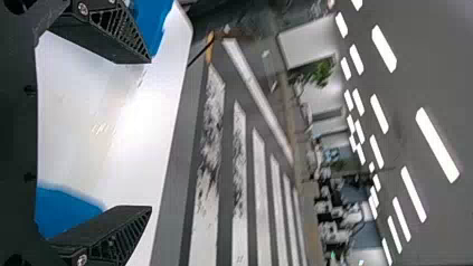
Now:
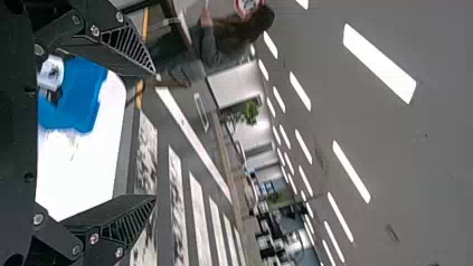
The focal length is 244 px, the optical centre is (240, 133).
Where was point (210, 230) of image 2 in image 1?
[269, 186]
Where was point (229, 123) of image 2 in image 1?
[298, 84]
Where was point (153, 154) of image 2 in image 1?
[220, 108]
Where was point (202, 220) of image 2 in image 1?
[262, 176]
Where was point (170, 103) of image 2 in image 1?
[238, 58]
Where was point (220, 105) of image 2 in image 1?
[290, 65]
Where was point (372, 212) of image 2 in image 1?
[457, 193]
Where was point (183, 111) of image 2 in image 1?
[252, 66]
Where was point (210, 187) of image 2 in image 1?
[273, 145]
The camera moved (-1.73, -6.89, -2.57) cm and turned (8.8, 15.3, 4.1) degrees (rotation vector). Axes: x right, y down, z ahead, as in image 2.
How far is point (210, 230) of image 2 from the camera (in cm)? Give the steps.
In image 1: (269, 186)
Lens distortion: small
Corrected for the turn = (269, 186) rotated by (-8.8, -15.3, -4.1) degrees = (209, 227)
Parallax in y = 227 − 230 = -3 px, too small to triangulate
Depth by eye ≈ 400.1 cm
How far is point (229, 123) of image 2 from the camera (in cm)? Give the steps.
In image 1: (298, 84)
Lens distortion: small
Corrected for the turn = (298, 84) rotated by (-8.8, -15.3, -4.1) degrees = (229, 121)
Parallax in y = 121 − 123 = -2 px, too small to triangulate
Depth by eye ≈ 932.8 cm
